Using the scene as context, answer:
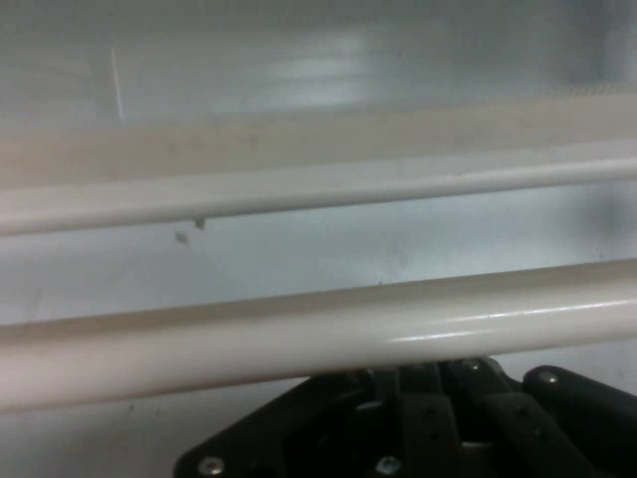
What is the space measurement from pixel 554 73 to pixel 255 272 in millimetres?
197

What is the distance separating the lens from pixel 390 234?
287 mm

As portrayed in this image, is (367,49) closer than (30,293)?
No

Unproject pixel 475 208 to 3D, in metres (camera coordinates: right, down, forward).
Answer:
(0.076, -0.015, 0.295)

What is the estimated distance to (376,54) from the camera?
1.062 ft

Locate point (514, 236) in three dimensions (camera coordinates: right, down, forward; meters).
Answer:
(0.094, -0.001, 0.293)

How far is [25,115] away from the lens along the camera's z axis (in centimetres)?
29.5

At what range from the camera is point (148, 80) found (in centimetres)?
30.5

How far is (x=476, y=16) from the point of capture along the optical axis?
1.096ft

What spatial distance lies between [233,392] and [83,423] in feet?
0.202

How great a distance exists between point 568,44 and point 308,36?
144 mm

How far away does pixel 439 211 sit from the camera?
0.293 metres

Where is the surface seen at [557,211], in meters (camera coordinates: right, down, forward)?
(0.117, -0.013, 0.298)

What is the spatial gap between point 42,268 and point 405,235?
16.5 cm

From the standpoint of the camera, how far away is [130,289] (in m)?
0.268

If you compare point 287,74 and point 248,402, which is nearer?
point 248,402

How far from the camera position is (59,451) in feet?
0.803

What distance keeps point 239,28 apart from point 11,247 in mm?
155

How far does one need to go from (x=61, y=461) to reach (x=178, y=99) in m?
0.174

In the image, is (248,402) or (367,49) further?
(367,49)

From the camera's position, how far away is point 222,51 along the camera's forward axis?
313 mm
